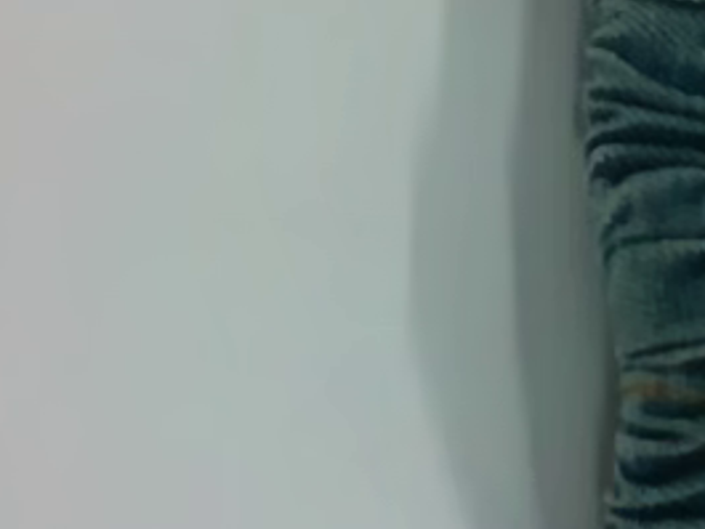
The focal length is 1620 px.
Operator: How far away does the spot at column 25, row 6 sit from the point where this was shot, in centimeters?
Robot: Roughly 17.8 cm from the viewpoint.
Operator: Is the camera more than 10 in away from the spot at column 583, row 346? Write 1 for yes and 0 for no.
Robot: 0
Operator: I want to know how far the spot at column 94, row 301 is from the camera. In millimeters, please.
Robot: It's roughly 176 mm from the lens.
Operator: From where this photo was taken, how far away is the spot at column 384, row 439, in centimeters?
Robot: 18.4 cm, roughly.
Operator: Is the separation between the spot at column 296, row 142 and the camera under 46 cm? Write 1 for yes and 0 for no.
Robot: 1
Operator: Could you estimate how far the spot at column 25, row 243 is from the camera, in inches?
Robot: 6.9 in from the camera.
